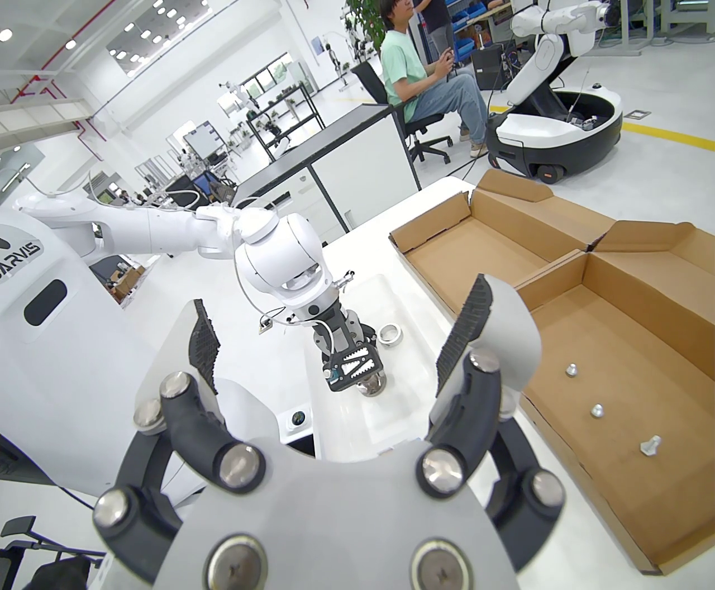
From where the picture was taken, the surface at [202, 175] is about 390.6 cm away.
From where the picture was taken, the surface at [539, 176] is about 159.6 cm away.
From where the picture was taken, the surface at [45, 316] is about 28.7 cm away.
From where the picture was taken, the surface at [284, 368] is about 155.7 cm away.
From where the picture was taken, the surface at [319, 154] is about 97.3 cm away.
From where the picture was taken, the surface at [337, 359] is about 32.8 cm away.
